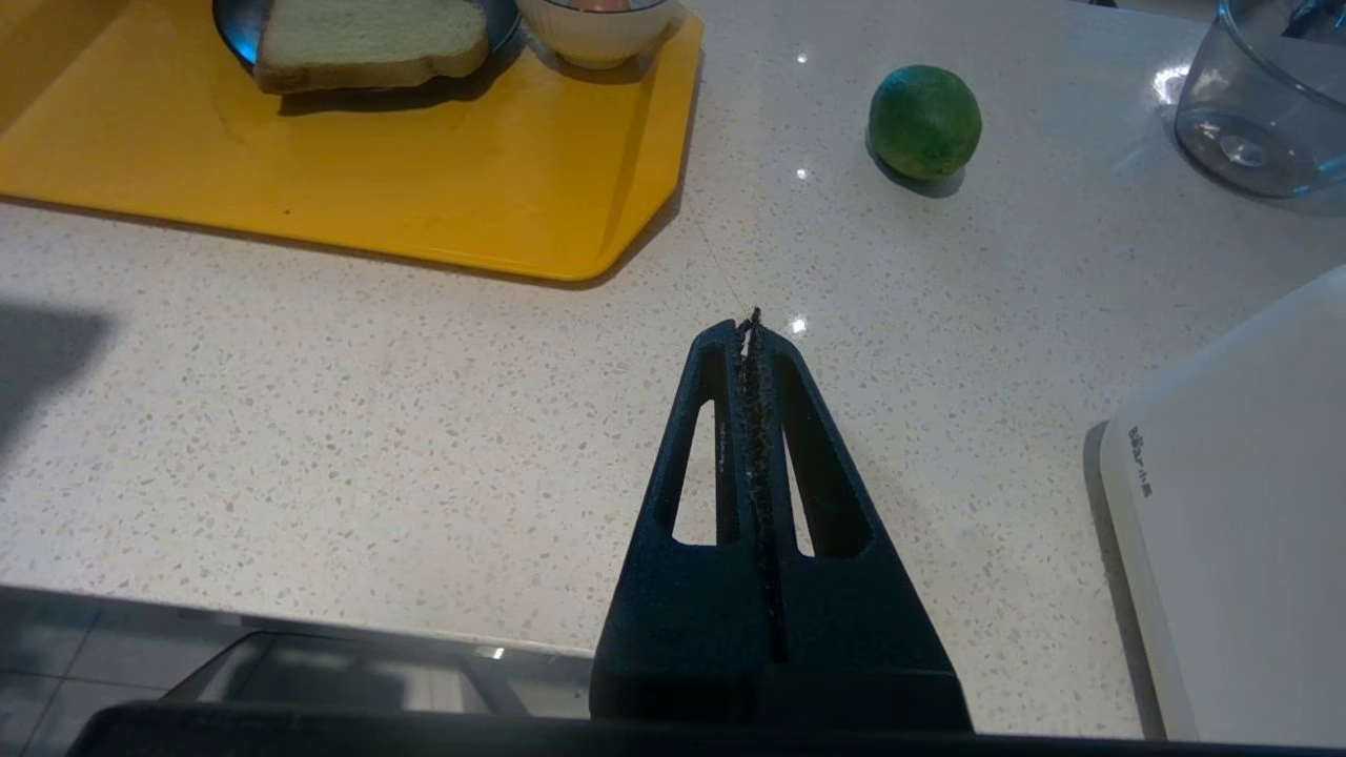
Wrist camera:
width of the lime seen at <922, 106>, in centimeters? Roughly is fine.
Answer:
7 cm.
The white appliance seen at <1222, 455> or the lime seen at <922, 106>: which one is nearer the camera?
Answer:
The white appliance.
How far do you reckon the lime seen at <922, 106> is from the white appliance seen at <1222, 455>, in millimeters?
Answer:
252 mm.
